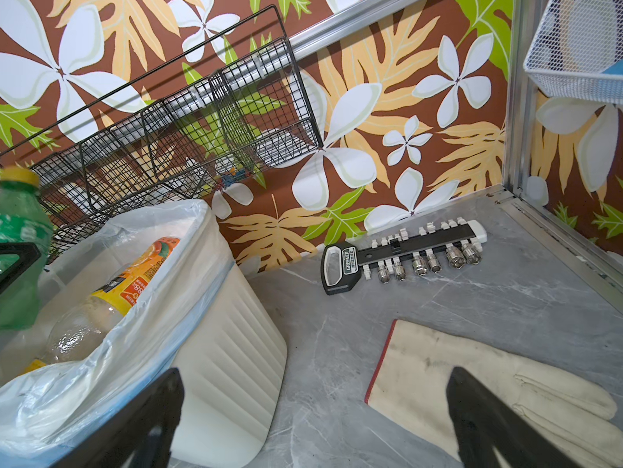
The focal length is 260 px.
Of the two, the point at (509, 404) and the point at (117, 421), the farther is the point at (509, 404).
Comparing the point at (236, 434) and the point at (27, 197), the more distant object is the point at (236, 434).
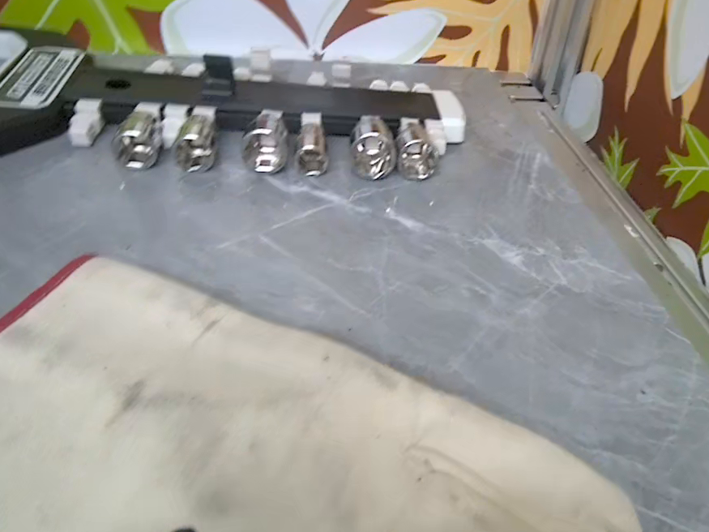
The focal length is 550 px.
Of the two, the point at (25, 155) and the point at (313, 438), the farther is the point at (25, 155).
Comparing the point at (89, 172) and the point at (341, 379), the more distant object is the point at (89, 172).
